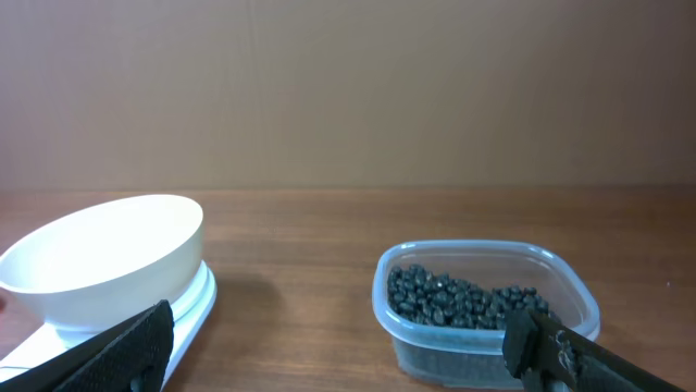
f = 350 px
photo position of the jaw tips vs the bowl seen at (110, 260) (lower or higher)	lower
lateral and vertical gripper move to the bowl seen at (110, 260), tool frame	0.248 meters left / 0.144 meters down
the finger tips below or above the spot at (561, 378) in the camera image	above
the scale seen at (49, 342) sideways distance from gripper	0.268 meters left
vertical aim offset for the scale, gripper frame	0.181 meters down
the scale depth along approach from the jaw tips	0.158 meters
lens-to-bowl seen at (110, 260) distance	0.368 meters
